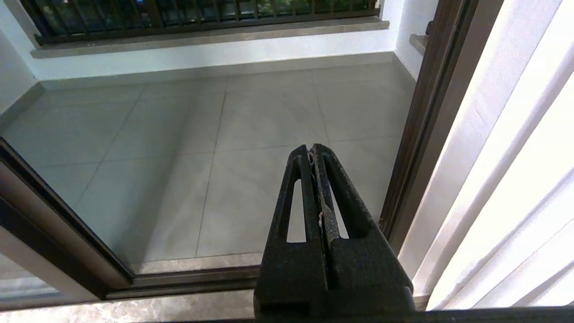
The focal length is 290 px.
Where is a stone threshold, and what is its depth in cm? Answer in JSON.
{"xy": [363, 24], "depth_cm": 203.5}
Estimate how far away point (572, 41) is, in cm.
32.3
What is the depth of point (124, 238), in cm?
121.8
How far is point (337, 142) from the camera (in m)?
1.570
